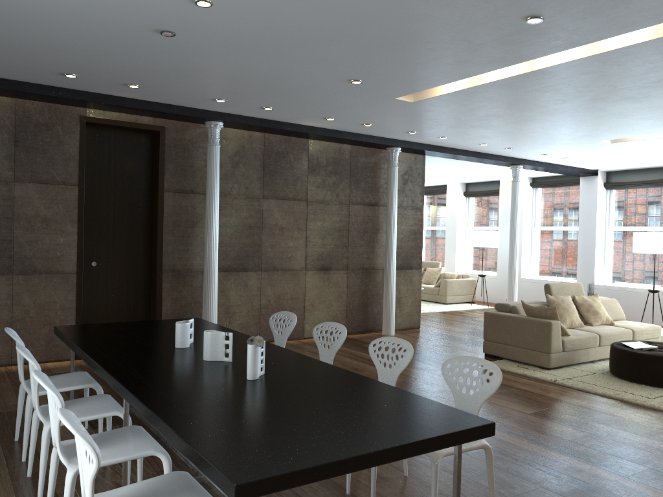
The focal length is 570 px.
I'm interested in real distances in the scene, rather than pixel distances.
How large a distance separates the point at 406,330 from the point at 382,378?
5.70m

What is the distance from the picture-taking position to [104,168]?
273 inches

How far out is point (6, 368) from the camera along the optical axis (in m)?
6.14

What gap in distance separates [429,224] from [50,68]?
480 inches

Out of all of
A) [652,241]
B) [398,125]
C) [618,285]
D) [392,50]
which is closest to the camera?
[392,50]

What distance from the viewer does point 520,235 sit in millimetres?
13244

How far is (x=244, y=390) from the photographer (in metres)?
2.82

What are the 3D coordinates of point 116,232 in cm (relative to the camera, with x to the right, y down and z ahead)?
(-264, -19, 704)

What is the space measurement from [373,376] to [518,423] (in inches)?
72.7

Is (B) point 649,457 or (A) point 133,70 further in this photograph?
(A) point 133,70

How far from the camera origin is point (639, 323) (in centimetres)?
808

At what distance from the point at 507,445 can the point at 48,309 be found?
504 centimetres

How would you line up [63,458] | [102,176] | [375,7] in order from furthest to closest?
[102,176], [375,7], [63,458]

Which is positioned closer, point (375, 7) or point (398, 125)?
point (375, 7)

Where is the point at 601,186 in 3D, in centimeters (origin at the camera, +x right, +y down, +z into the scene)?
(552, -127, 1176)

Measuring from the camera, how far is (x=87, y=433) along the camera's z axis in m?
1.98

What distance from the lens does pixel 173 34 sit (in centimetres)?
432

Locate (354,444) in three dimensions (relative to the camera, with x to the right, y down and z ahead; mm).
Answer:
(85, 725, 2118)

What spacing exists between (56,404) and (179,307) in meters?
4.63

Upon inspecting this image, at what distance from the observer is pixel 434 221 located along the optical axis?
16087 millimetres

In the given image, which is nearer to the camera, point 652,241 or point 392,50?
point 392,50

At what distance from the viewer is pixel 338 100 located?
6302mm

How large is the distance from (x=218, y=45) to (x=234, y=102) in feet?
6.45
